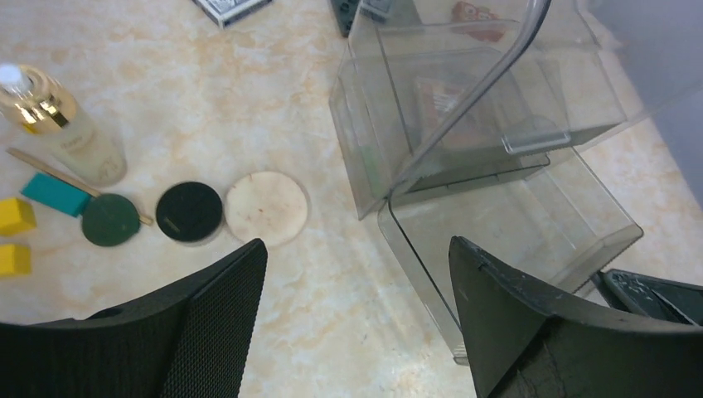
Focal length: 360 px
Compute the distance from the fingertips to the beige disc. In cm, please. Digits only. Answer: 25.7
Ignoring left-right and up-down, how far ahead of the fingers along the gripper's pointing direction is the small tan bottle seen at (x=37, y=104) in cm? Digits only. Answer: 12.5
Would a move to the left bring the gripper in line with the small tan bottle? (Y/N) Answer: Y
